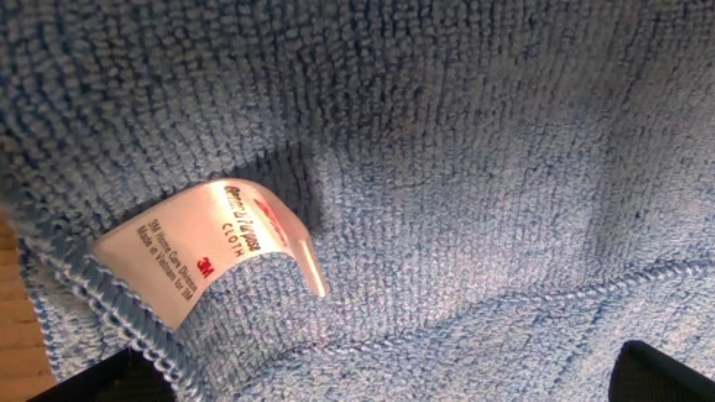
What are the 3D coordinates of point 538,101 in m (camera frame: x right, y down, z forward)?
(0.032, -0.018, 0.082)

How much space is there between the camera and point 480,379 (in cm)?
13.4

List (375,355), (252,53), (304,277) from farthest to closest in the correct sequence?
(375,355) > (304,277) > (252,53)

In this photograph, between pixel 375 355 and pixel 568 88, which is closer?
pixel 568 88

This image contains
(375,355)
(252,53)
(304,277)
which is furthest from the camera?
(375,355)

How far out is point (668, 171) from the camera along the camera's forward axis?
0.322 feet

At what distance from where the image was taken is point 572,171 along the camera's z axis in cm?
9.4

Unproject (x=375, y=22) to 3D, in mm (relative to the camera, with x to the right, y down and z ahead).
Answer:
(2, -25, 65)

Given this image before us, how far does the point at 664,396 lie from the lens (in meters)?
0.074

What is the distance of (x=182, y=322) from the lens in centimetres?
8.8

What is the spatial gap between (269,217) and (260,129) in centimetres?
1.6

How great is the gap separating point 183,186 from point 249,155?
11mm

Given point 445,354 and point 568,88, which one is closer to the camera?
point 568,88

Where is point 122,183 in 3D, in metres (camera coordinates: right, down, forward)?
(-0.034, -0.003, 0.072)

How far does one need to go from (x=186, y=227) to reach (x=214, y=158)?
0.013m

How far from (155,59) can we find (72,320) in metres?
0.060

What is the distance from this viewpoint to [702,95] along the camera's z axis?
0.087 metres

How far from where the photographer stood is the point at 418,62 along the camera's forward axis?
0.069 metres

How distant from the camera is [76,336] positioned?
9.7 centimetres

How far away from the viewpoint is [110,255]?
76mm

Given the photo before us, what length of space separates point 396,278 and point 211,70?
0.058 metres

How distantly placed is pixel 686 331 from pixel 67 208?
0.559 feet
